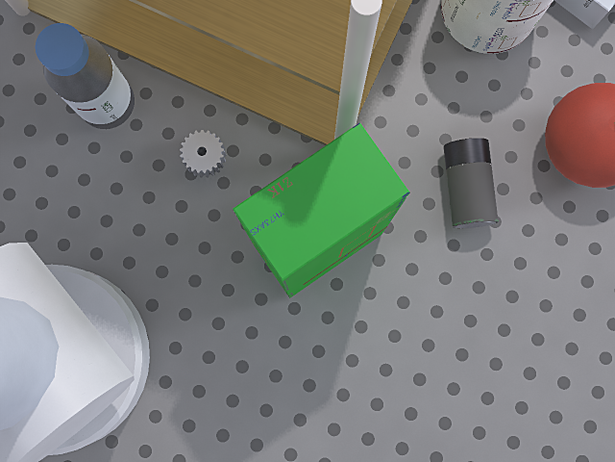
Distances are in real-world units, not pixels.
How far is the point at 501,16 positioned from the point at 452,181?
0.12 metres

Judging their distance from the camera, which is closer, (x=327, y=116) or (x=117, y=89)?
(x=117, y=89)

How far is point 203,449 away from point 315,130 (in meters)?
0.25

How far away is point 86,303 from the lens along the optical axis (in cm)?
58.8

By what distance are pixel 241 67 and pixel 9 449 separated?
0.32m

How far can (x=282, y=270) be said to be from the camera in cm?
44.3

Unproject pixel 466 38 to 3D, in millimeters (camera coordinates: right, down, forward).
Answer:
(119, -143, 628)

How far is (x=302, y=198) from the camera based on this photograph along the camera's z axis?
448 mm

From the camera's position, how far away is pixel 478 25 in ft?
1.96

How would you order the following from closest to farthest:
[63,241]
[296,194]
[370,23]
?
[370,23]
[296,194]
[63,241]

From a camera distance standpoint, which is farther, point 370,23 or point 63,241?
point 63,241

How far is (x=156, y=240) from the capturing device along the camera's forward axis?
629mm

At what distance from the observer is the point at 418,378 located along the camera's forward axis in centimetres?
61.5

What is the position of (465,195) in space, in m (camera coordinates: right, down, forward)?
(0.113, -0.025, 0.601)

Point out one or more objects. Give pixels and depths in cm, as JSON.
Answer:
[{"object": "gear", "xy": [200, 146], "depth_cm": 61.9}, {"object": "battery", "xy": [470, 183], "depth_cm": 60.0}]

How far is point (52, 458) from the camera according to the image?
0.61m

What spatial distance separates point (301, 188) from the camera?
449mm

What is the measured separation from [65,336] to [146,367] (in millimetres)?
118
